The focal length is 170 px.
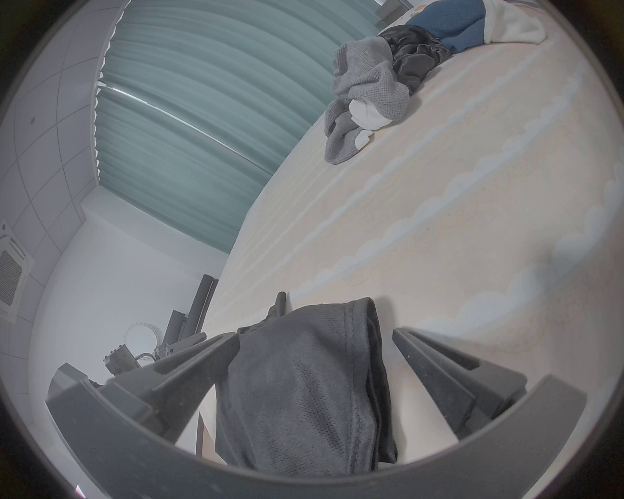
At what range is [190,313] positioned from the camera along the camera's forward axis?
1819 mm

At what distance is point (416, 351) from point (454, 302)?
33 mm

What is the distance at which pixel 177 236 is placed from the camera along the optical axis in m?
2.08

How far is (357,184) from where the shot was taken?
0.630 feet

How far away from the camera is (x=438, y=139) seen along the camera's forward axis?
0.11 m

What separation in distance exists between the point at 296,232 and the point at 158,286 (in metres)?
2.74

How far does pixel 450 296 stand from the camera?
0.07 m

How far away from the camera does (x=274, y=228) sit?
0.41m

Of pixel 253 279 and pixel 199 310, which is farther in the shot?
pixel 199 310

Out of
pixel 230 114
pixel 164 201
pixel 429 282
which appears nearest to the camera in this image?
pixel 429 282

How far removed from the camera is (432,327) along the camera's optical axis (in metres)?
0.07

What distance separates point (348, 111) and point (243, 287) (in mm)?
469

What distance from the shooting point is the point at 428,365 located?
53 mm

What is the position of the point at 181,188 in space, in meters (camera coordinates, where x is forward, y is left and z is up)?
(1.600, 1.531, 0.713)

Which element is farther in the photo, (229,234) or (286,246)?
(229,234)

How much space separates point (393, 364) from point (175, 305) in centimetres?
279.2

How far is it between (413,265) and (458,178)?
7.1cm

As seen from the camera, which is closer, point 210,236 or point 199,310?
point 199,310

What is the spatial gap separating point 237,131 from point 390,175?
1.57 meters

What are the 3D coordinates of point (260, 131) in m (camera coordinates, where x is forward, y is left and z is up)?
(1.205, 0.431, 0.997)

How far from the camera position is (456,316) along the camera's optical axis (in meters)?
0.07

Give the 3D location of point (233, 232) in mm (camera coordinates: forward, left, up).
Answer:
(2150, 1061, 241)

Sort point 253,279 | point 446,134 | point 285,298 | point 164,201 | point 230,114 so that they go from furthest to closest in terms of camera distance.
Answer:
1. point 164,201
2. point 230,114
3. point 253,279
4. point 285,298
5. point 446,134
